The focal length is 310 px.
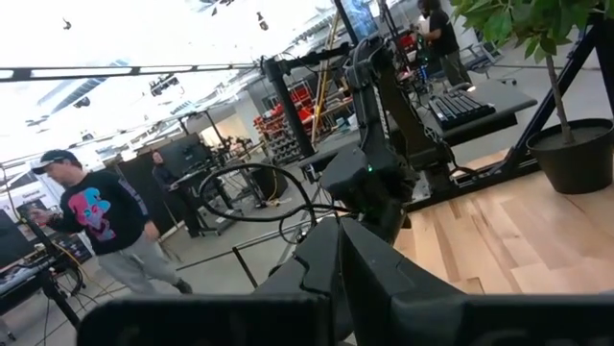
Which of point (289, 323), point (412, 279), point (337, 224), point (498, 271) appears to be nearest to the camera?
point (289, 323)

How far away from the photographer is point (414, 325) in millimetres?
47

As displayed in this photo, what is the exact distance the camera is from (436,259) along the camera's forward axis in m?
0.474

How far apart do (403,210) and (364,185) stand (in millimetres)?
68

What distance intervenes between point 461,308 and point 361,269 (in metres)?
0.040

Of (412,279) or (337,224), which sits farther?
(337,224)

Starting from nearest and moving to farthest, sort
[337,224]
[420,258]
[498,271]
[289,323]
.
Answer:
[289,323], [337,224], [498,271], [420,258]

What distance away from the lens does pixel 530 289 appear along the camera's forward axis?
0.360 metres

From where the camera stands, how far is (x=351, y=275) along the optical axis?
0.273 feet

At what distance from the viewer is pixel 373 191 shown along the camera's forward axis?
0.357 metres

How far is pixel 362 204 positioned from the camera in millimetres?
354

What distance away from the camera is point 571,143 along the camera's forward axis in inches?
19.68

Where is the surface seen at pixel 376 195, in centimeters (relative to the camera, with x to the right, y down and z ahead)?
(7.7, 2.2, 35.8)

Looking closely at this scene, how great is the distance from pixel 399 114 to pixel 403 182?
280 mm

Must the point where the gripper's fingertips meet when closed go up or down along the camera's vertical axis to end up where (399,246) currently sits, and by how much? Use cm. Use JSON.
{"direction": "down", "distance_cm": 10.4}

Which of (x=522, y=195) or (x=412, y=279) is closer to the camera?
(x=412, y=279)

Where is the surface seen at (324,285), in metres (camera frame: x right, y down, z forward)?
(0.003, 0.021, 0.060)

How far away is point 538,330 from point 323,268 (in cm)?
4.0

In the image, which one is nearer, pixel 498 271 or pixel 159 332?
pixel 159 332

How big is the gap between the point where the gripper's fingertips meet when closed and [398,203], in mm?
284

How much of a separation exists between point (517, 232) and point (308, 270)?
0.487m

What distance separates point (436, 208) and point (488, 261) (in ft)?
0.583

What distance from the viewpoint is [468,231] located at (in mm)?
494

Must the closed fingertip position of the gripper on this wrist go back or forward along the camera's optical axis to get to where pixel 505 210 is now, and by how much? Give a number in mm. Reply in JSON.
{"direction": "forward", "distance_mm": 387}

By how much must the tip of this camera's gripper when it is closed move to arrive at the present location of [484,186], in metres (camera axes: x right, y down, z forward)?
(0.321, 0.001, 0.475)

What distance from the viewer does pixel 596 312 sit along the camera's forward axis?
0.035 metres

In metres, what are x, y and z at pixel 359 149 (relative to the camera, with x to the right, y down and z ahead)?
(0.060, -0.032, 0.374)
